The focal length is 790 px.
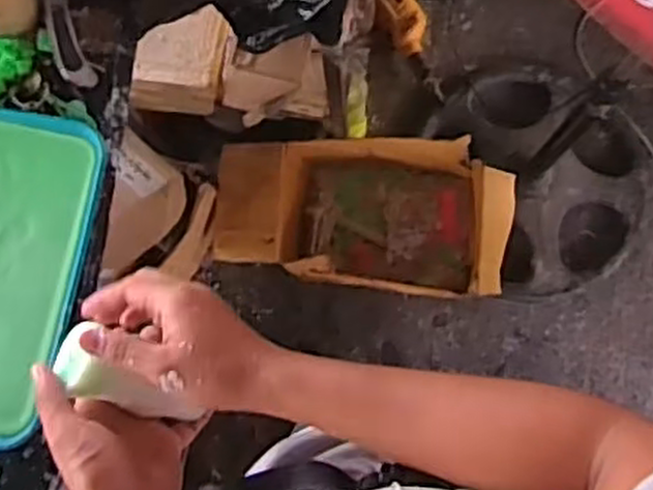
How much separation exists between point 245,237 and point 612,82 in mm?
654

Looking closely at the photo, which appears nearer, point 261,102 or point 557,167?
point 261,102

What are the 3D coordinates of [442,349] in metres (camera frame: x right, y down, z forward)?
(0.219, 0.197, 1.498)

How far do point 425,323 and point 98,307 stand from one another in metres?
0.963

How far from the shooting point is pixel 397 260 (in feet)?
4.604

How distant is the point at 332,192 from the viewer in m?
1.481

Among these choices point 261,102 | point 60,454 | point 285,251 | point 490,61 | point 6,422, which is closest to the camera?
point 60,454

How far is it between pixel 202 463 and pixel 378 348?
0.377 metres

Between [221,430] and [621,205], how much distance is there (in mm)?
856

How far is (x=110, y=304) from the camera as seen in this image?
23.47 inches

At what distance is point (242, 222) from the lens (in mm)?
1359

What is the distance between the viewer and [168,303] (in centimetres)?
56.6

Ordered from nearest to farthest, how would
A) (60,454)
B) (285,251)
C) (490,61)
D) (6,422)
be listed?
1. (60,454)
2. (6,422)
3. (285,251)
4. (490,61)

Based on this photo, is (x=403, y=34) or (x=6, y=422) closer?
(x=6, y=422)

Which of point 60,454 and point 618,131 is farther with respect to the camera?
point 618,131

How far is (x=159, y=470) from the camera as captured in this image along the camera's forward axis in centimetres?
58.4

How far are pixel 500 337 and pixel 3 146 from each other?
3.173 feet

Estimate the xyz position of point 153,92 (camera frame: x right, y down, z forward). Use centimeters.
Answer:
(-26.1, -23.0, 120.5)

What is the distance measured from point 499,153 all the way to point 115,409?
1024 millimetres

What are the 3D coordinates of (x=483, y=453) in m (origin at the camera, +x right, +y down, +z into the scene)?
(0.100, 0.131, 0.503)

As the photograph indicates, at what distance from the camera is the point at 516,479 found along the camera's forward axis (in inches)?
19.49

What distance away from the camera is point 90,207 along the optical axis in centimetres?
84.7

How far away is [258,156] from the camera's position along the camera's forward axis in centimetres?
136.4
